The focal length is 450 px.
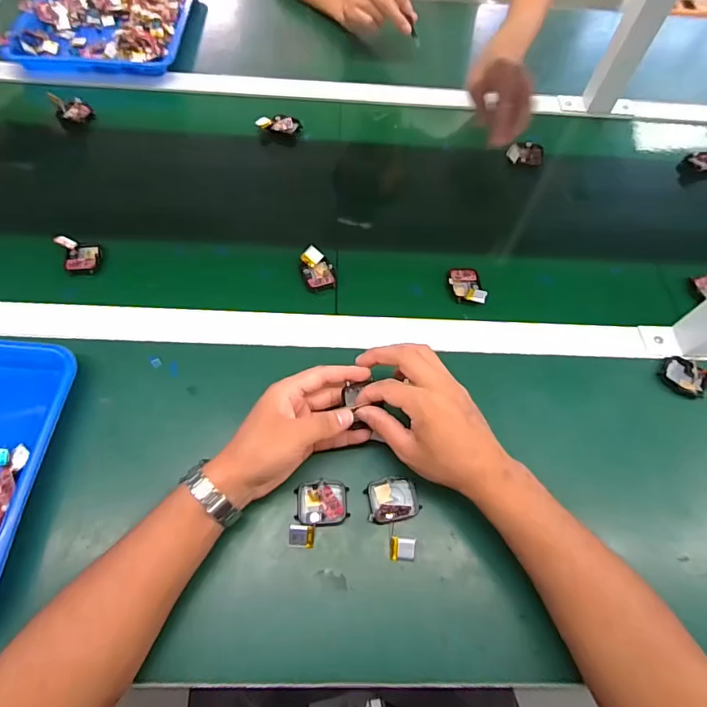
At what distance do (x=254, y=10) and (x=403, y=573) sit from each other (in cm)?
93.7

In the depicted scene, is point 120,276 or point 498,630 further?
point 120,276

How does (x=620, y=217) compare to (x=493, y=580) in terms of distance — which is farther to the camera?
(x=620, y=217)

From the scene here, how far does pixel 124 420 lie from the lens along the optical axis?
1.391ft

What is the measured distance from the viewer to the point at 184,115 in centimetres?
63.9

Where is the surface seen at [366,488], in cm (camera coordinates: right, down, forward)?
(1.2, 12.4, 41.3)

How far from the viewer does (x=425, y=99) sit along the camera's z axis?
0.628 metres

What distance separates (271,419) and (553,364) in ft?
1.048

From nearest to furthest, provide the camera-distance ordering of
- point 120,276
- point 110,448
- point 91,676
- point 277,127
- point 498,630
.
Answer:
point 91,676, point 498,630, point 110,448, point 120,276, point 277,127

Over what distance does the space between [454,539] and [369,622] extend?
0.099 m

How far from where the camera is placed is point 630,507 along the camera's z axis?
0.436 m

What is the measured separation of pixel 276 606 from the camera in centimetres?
37.1

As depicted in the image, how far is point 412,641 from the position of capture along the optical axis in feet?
1.183

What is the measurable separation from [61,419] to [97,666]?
208 millimetres

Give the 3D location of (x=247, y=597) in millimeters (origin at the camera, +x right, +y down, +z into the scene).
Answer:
(-87, 201, 370)

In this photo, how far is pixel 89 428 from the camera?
41.1 centimetres

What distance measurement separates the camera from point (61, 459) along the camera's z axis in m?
0.393

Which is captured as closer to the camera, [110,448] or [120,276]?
[110,448]

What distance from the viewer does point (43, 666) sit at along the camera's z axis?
28.4 cm

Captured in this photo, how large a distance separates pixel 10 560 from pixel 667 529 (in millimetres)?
564

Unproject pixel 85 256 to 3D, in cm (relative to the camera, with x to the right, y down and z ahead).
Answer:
(-30.2, -11.0, 50.6)

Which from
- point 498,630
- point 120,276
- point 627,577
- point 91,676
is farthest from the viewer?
point 120,276

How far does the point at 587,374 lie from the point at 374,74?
0.660 metres
